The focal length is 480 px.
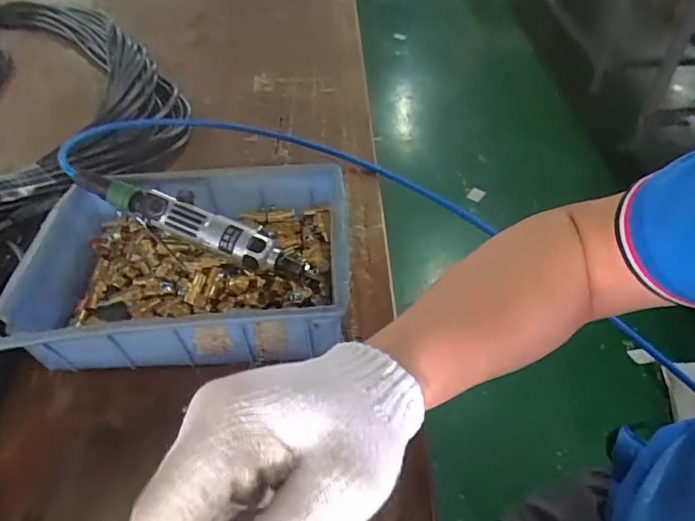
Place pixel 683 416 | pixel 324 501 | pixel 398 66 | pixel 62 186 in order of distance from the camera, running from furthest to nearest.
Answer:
pixel 398 66 > pixel 683 416 > pixel 62 186 > pixel 324 501

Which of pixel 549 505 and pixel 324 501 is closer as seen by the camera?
pixel 324 501

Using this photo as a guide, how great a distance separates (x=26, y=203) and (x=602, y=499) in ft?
2.349

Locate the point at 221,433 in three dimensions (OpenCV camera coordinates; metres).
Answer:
(-0.046, 0.063, 0.173)

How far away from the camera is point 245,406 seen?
18.1cm

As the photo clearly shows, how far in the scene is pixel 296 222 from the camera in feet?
1.746

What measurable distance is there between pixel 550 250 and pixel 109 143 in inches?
22.58

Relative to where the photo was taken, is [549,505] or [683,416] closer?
[549,505]

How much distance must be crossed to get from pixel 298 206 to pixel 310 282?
11.5 cm

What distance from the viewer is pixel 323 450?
0.599 ft

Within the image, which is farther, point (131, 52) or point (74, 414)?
point (131, 52)

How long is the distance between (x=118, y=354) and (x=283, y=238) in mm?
195

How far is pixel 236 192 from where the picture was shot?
1.714 feet

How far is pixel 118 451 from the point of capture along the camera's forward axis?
0.388m

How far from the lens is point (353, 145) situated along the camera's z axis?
750 mm

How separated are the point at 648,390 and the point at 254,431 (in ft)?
4.295

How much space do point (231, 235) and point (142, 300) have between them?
0.387ft

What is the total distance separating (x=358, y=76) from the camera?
74.2cm

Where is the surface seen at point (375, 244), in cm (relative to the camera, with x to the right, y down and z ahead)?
(3.1, -1.8, 55.2)

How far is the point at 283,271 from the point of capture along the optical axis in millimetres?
462

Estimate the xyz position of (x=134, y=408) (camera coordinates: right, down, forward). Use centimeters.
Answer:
(-18.8, 13.1, 41.9)

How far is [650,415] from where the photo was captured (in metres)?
1.198

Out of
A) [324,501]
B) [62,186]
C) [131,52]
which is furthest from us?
[131,52]
